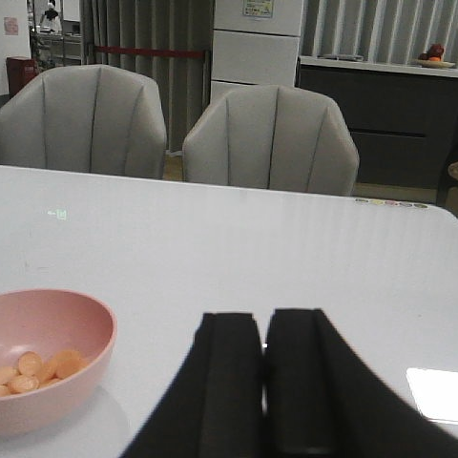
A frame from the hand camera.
> What's the distance from the claw tips to the bowl @ 20,359? Answer in cm.
32.5 centimeters
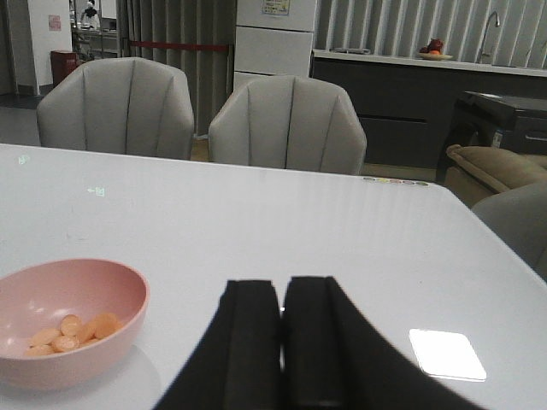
> What's the distance from the claw tips to the bowl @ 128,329? Answer in cm.
23.2 centimeters
